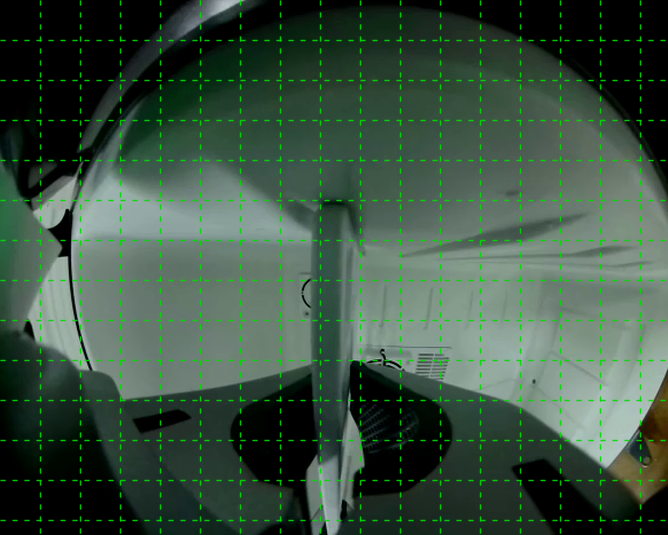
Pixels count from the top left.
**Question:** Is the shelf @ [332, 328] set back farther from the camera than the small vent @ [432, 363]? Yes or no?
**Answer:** no

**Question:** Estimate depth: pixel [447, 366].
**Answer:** 18 centimeters

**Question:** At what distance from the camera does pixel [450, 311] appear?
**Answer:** 18 centimeters

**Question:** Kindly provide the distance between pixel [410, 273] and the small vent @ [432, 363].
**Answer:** 12 centimeters

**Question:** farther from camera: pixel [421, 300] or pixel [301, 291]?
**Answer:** pixel [301, 291]

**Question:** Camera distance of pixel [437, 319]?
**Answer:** 19 centimeters

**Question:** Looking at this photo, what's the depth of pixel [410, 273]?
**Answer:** 19 centimeters

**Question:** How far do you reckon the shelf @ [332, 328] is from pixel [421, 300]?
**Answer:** 17 centimeters

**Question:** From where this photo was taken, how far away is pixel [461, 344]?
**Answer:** 18 centimeters

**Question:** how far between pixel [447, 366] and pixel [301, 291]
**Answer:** 22 centimeters

